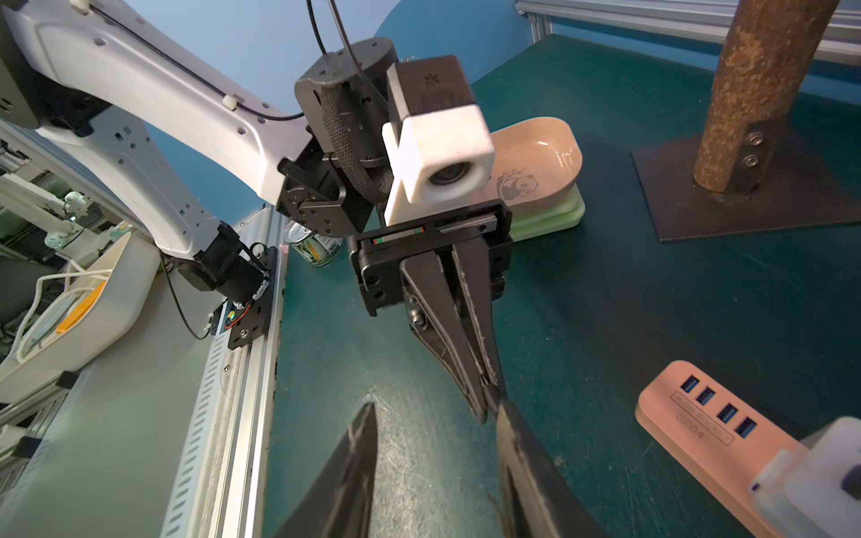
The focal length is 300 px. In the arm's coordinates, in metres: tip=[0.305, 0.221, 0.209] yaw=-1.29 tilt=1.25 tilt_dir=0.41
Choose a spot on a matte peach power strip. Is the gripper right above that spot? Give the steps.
Matte peach power strip: at (722, 440)
Where the gripper would land: (528, 506)
Offset right in the image ≈ 0.128 m
Offset up in the image ≈ 0.023 m
Image right, in the arm's axes = (cos(yaw), sin(yaw)) = (cos(-1.29), sin(-1.29)) = (0.277, -0.961)
Image up, in the arm's axes = (-sin(yaw), cos(yaw)) = (0.961, 0.277)
Move = offset right × image right + offset up × image up = 0.128 × (0.277, -0.961) + 0.023 × (0.961, 0.277) = (0.058, -0.117) m
New position = tip + move = (0.305, 0.221) + (0.058, -0.117) = (0.363, 0.104) m
Length of the move = √(0.058² + (-0.117)²) = 0.131 m
Lined up (within 0.02 m)? 0.131 ≥ 0.02, so no
